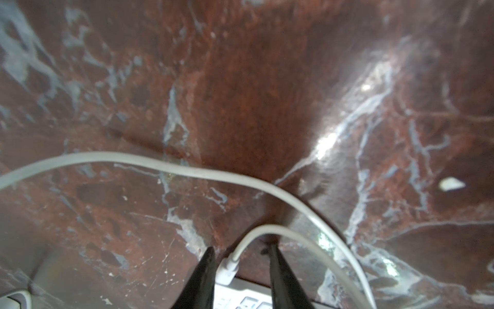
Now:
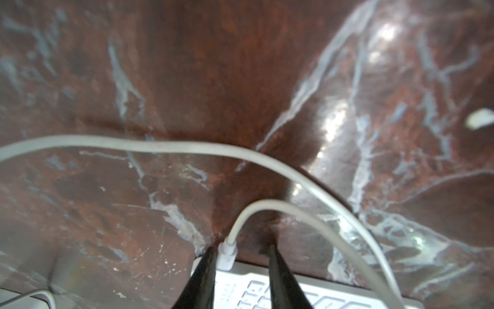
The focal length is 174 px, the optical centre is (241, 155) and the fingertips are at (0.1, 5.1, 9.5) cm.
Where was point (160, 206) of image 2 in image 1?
[176, 219]
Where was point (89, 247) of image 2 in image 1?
[91, 250]
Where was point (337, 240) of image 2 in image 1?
[330, 266]
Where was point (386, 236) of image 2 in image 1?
[371, 266]
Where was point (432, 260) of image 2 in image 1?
[407, 291]
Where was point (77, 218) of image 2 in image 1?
[89, 221]
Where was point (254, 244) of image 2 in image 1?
[255, 263]
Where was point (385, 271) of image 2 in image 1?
[368, 296]
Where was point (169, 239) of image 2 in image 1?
[175, 251]
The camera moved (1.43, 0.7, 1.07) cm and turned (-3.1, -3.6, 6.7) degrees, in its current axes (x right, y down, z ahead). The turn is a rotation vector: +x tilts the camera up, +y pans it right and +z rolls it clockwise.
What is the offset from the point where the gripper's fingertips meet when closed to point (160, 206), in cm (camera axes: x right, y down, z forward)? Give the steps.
Match in image 1: (176, 219)
Lens distortion: small
With the camera's turn undone = (176, 219) rotated by (3.1, 3.6, -6.7) degrees = (196, 214)
Parallax in x = 196 - 160 = 36 px
Pixels from centre = 196 - 241 = -45 px
Depth = (focal length × move right - pixels from centre × move ahead) / parallax = (174 × 1.43 - (-45) × 1.07) / 36 = (248.82 - (-48.15)) / 36 = 296.97 / 36 = 8.2 cm
Right of the camera = (x - centre x) × depth / focal length = (160 - 241) × 8.2 / 174 = -3.8 cm
Down from the camera = (y - centre y) × depth / focal length = (206 - 155) × 8.2 / 174 = 2.4 cm
Offset = (right, down, depth) - fingertips = (-3.8, 2.4, 8.2) - (0.1, 5.1, 9.5) = (-3.9, -2.7, -1.3) cm
Would closing now pinch that exact spot? no
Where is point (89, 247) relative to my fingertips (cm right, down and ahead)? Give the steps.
Match in image 1: (91, 250)
Lens distortion: small
With the camera's turn undone = (91, 250) rotated by (3.1, 3.6, -6.7) degrees = (123, 249)
Parallax in x = 123 - 89 = 34 px
Pixels from centre = 123 - 241 = -118 px
Depth = (focal length × move right - pixels from centre × move ahead) / parallax = (174 × 1.43 - (-118) × 1.07) / 34 = (248.82 - (-126.26)) / 34 = 375.08 / 34 = 11.0 cm
Right of the camera ≈ -9.6 cm
Down from the camera ≈ 5.4 cm
Offset = (right, down, depth) - fingertips = (-9.6, 5.4, 11.0) - (0.1, 5.1, 9.5) = (-9.7, 0.3, 1.5) cm
Would closing now pinch that exact spot? no
